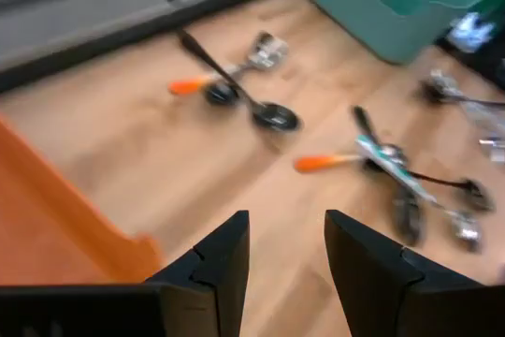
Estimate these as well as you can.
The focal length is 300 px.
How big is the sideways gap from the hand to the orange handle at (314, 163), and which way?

Around 5.2 centimeters right.

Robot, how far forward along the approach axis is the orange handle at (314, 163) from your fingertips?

23.6 centimeters forward.

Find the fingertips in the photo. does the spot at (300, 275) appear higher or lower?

In the photo, the spot at (300, 275) appears lower than the fingertips.

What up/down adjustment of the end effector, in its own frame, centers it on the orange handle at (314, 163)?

It's 5.5 centimeters down in the gripper's frame.

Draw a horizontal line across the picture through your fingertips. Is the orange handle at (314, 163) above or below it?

In the picture, the orange handle at (314, 163) is above the fingertips.

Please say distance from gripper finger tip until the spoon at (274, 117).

I estimate 25.2 centimeters.

